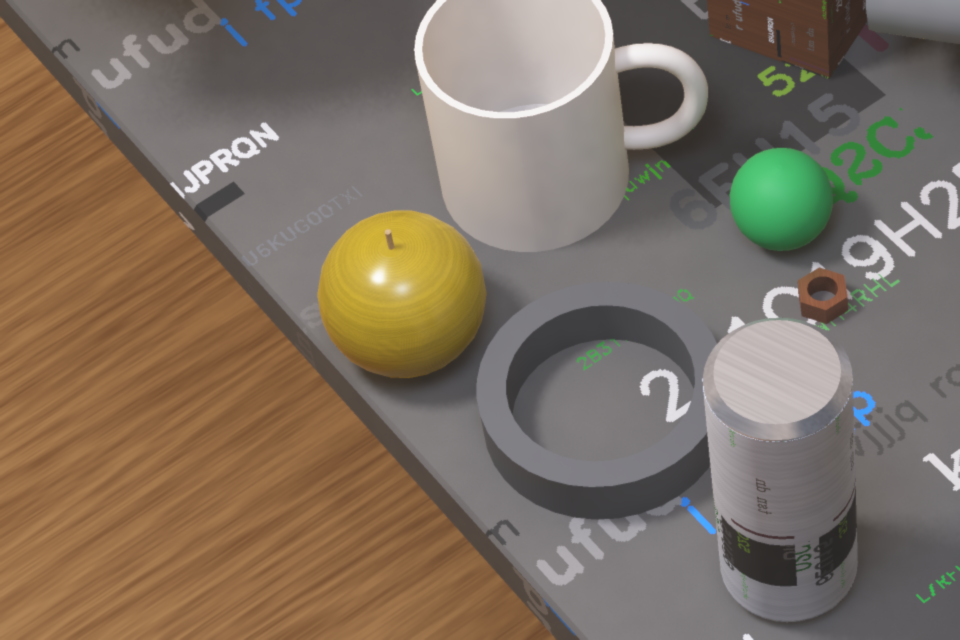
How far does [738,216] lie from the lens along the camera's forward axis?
49.38 inches

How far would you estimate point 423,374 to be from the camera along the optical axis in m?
1.239

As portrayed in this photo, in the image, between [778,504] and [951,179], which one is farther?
[951,179]

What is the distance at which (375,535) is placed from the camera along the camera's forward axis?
2315mm

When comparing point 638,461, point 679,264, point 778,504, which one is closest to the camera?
point 778,504

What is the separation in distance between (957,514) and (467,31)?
0.291 meters

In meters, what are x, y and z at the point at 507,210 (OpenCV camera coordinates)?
(0.011, -0.046, 1.266)

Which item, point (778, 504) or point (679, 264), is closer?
point (778, 504)

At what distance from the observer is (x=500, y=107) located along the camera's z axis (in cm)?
132.8

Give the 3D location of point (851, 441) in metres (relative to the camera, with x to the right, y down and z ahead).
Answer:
(0.134, 0.044, 1.095)

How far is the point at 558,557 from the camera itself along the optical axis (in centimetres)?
119.7

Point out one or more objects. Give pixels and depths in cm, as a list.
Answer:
- nut (818, 284): 125.5 cm
- mug (552, 147): 123.5 cm

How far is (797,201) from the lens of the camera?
4.072 ft

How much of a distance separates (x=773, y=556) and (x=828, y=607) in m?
0.049

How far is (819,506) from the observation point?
110.2cm

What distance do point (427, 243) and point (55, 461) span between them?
122.1cm

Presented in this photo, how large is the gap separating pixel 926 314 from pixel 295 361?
1221 mm

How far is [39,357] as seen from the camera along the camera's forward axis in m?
2.452
